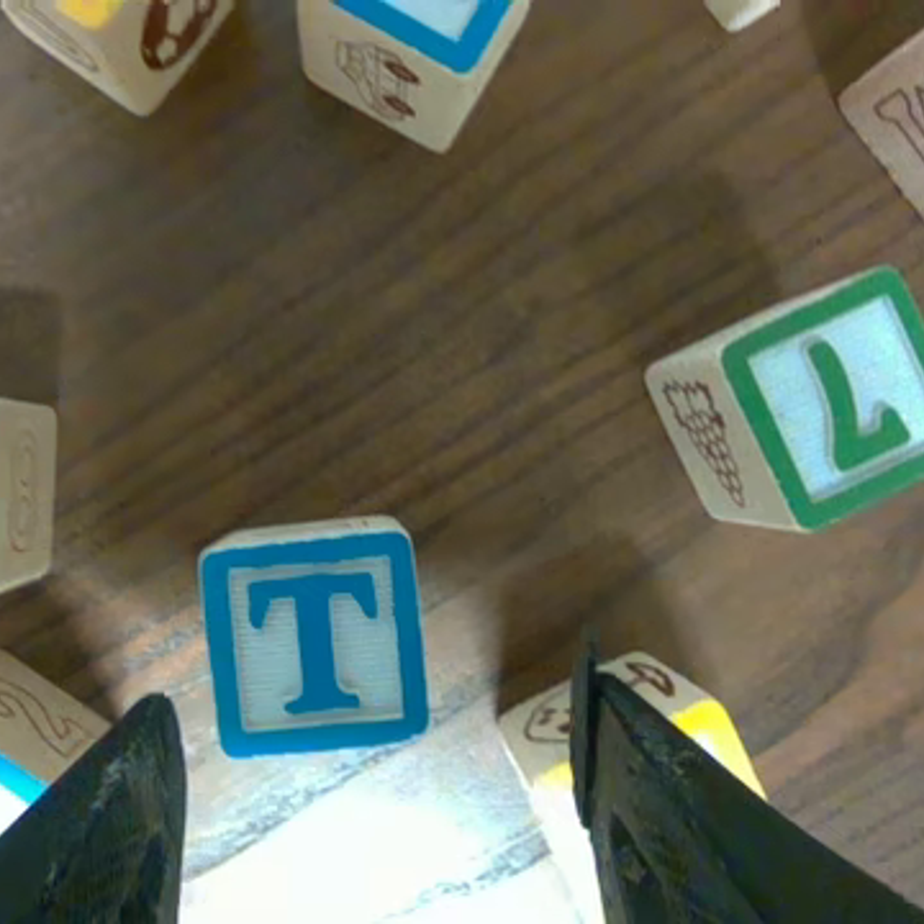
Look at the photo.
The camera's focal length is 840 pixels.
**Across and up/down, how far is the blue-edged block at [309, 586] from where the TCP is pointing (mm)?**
7 millimetres to the left / 7 millimetres up.

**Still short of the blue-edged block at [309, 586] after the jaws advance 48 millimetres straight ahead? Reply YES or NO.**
NO.

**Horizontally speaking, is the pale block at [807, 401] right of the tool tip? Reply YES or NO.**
YES.

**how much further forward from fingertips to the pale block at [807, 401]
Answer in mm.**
39 millimetres.

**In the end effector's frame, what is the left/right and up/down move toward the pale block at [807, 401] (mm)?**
63 millimetres to the right / 30 millimetres up.

